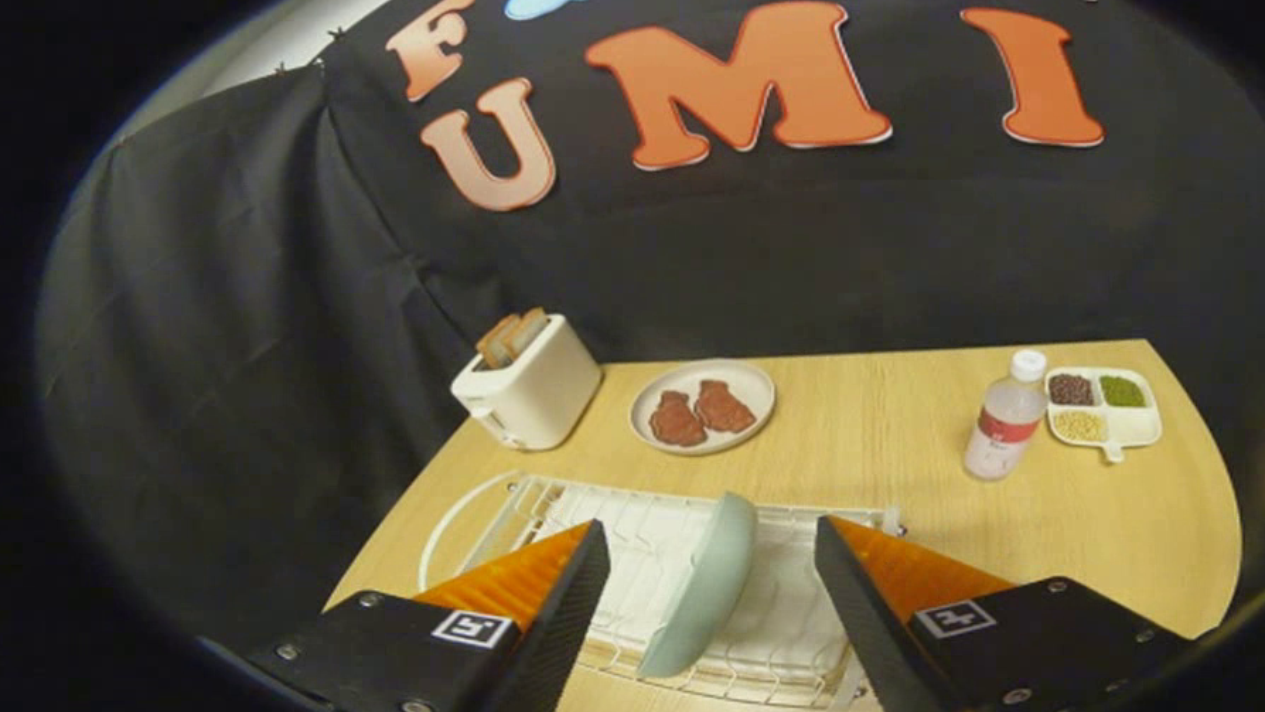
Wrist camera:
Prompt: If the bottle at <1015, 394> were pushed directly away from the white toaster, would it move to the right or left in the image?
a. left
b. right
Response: b. right

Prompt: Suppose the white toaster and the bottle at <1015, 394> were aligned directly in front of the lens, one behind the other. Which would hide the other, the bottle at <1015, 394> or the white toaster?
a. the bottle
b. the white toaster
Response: a. the bottle

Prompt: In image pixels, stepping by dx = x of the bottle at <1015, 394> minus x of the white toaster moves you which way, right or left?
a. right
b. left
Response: a. right

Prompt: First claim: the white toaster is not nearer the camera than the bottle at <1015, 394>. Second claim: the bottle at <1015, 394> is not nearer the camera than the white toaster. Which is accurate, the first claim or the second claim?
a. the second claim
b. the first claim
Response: b. the first claim

